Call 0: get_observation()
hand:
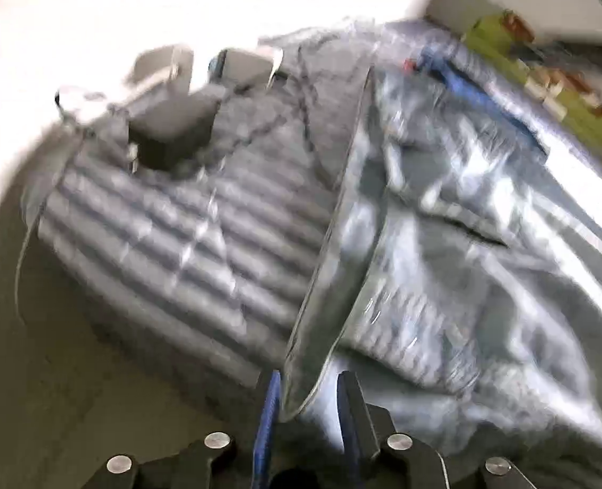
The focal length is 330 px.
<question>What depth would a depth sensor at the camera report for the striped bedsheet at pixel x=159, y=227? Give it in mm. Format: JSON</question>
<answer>{"result_mm": 212}</answer>
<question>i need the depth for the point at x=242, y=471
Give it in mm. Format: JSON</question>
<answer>{"result_mm": 62}</answer>
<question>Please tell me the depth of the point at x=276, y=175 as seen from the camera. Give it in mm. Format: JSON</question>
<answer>{"result_mm": 267}</answer>
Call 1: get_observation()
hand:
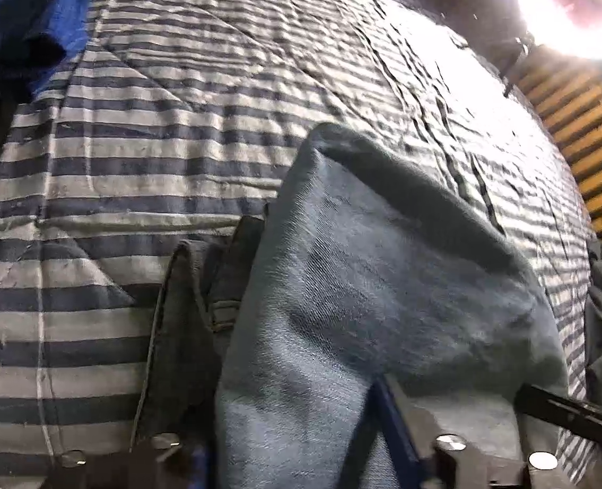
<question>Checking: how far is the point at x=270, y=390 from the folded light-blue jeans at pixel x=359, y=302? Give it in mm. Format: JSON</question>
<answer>{"result_mm": 46}</answer>
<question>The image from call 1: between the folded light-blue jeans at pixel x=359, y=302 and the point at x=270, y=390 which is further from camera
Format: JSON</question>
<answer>{"result": "folded light-blue jeans at pixel x=359, y=302"}</answer>
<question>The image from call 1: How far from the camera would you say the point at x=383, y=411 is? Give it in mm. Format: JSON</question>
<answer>{"result_mm": 90}</answer>
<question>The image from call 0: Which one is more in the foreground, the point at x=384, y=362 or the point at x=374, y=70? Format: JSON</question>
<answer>{"result": "point at x=384, y=362"}</answer>
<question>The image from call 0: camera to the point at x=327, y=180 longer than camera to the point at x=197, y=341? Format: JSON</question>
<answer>{"result": true}</answer>
